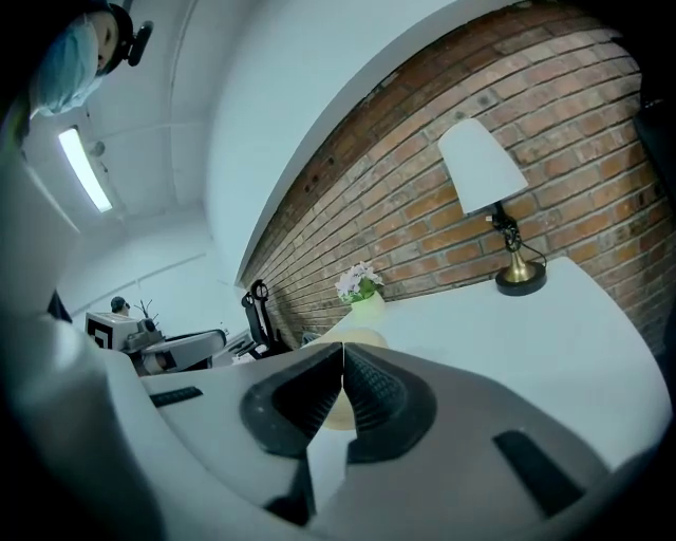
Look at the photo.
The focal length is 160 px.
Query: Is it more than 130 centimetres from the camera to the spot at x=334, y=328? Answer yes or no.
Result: No
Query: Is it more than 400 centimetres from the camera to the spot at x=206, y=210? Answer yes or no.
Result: No
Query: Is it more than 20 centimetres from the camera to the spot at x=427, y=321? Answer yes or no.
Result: Yes
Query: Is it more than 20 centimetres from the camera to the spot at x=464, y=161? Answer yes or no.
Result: Yes
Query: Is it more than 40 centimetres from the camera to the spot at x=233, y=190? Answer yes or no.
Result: Yes
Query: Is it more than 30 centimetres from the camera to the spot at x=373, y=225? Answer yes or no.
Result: Yes
